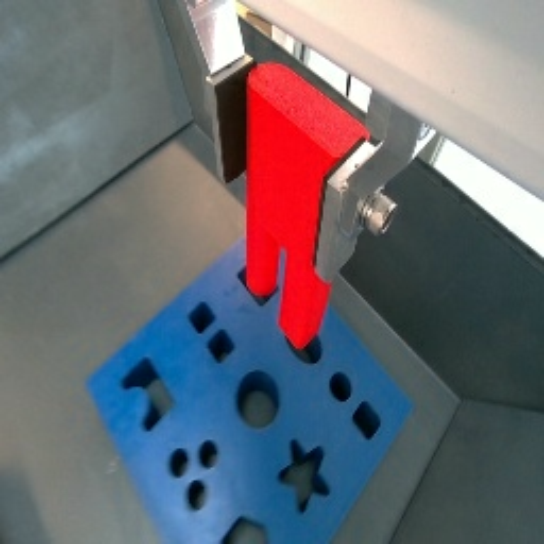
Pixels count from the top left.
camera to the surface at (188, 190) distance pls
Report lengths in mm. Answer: about 490 mm
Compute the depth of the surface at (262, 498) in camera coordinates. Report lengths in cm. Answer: about 29 cm
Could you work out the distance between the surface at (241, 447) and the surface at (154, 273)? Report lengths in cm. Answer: about 21 cm
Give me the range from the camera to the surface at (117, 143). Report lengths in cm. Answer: about 49 cm
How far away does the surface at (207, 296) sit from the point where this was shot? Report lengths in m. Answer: about 0.36 m
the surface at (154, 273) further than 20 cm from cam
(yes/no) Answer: yes
